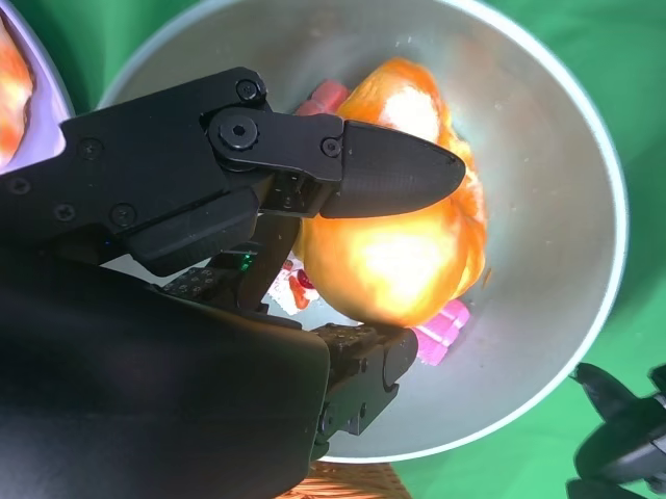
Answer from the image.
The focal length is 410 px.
Depth-wise, the surface at (x=352, y=252) or the surface at (x=458, y=53): which comes first? -> surface at (x=352, y=252)
Give me the direct distance from the surface at (x=390, y=431) to the surface at (x=264, y=48). Answer in cm. Leave out the unit. -> 18.3
What's the range from the camera to the surface at (x=289, y=371) in cm? Leave out the unit. -> 6.9
Depth of the surface at (x=500, y=351) from the viewer in cm? Leave out the unit. -> 20.0
Estimate depth: the surface at (x=264, y=48). Answer in cm. Leave out the unit. -> 16.1
Say which is nearer to the lens: the surface at (x=390, y=431) or the surface at (x=430, y=304). -> surface at (x=430, y=304)
